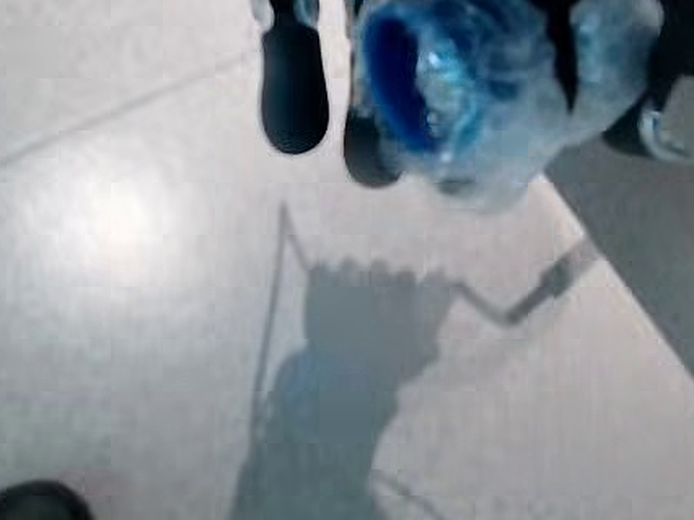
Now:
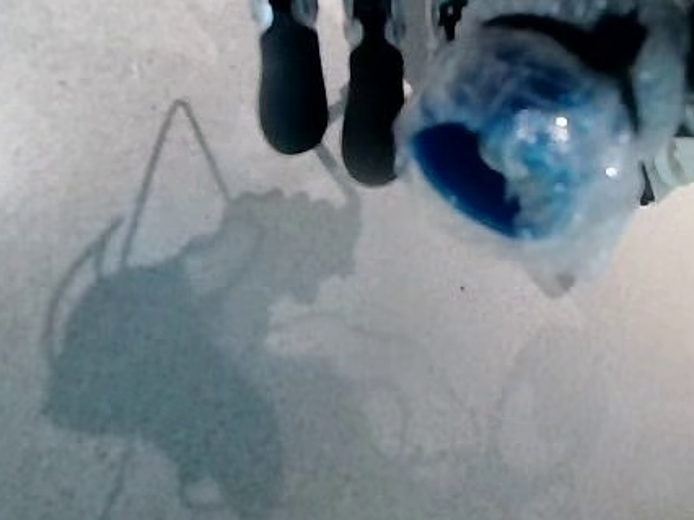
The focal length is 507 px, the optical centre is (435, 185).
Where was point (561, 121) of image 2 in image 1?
moved
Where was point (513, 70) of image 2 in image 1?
moved
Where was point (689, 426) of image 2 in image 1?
out of view
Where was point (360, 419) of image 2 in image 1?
out of view
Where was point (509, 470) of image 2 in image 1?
out of view
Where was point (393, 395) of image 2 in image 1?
out of view
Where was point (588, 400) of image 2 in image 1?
out of view
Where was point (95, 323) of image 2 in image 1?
out of view
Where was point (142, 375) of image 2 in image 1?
out of view
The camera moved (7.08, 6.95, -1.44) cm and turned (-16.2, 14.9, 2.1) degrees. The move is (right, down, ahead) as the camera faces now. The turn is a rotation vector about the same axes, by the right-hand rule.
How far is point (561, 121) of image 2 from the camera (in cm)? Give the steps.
In image 1: it moved, so can't triangulate
Depth by eye ≈ 8.3 cm
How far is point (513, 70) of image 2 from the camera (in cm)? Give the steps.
In image 1: it moved, so can't triangulate
Depth by eye ≈ 8.5 cm
